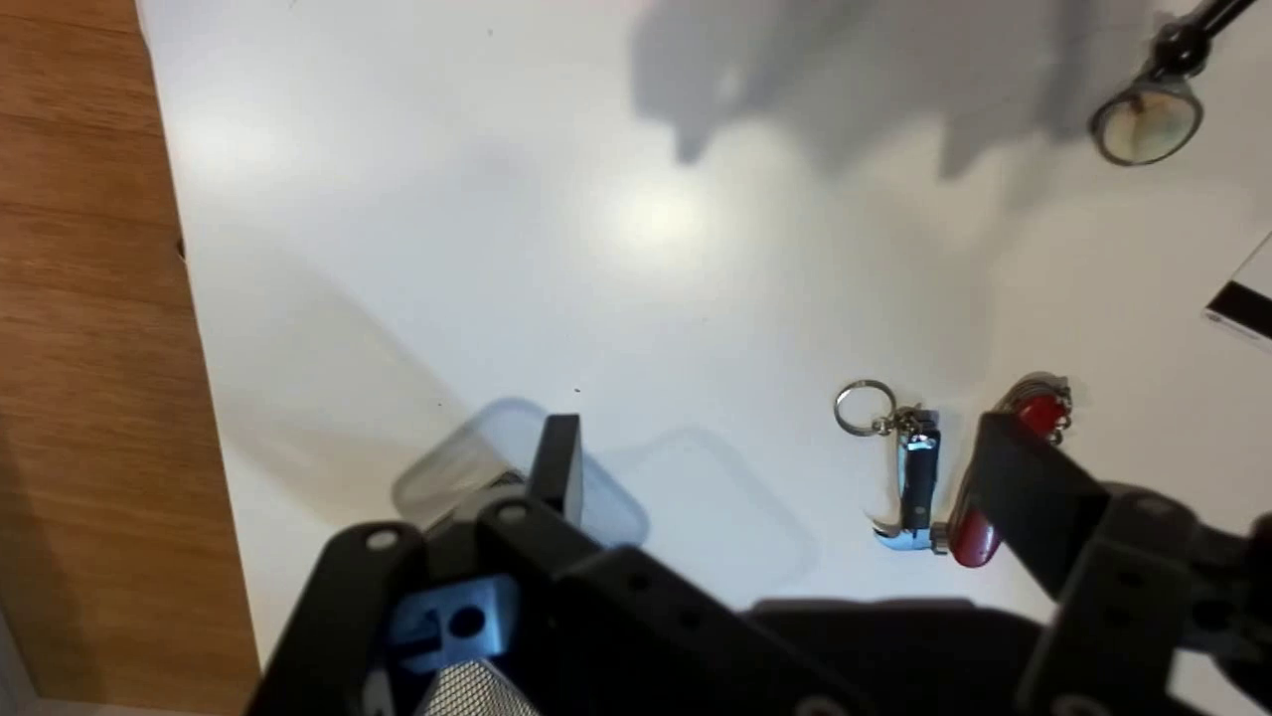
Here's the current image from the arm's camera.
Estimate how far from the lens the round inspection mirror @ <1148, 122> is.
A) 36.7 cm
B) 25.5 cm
B)
